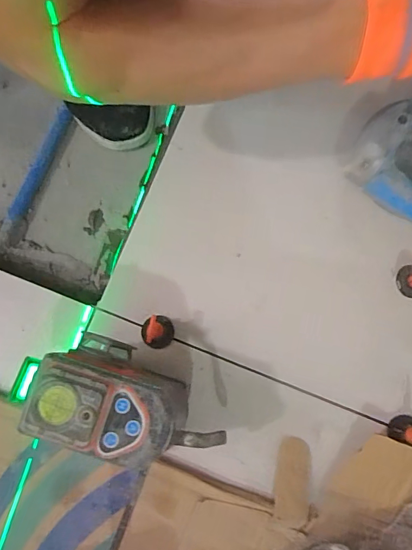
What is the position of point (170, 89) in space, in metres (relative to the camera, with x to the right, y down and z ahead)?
(-0.024, -0.125, 0.282)

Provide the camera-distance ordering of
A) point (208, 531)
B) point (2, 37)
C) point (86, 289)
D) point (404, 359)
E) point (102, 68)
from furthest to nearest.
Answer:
point (86, 289) → point (404, 359) → point (208, 531) → point (102, 68) → point (2, 37)

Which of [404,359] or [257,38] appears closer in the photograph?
[257,38]

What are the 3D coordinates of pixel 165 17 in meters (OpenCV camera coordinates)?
(-0.024, -0.154, 0.253)

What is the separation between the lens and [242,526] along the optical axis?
1.179 feet

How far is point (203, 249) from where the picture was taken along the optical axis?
1.395 feet

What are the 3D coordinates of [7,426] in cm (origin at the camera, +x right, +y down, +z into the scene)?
(-19.5, 14.8, 38.8)

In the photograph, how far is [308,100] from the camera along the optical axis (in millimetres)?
454

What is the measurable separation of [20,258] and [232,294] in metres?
0.24

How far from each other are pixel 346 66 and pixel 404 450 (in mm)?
331

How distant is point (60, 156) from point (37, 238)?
101 mm

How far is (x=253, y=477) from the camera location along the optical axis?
0.37 metres

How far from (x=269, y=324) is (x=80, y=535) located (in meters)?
0.27

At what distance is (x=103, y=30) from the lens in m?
0.24

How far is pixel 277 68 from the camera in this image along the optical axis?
0.28 meters

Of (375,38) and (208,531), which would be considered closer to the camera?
(375,38)

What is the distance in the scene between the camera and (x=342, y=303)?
42.8cm

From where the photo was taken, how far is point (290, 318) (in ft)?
1.39

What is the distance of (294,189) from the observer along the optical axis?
0.44 m

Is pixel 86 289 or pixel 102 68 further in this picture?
pixel 86 289

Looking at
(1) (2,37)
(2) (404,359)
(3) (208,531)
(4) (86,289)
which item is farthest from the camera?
(4) (86,289)

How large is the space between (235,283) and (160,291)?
7.7 centimetres

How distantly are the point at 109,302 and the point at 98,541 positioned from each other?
227 mm
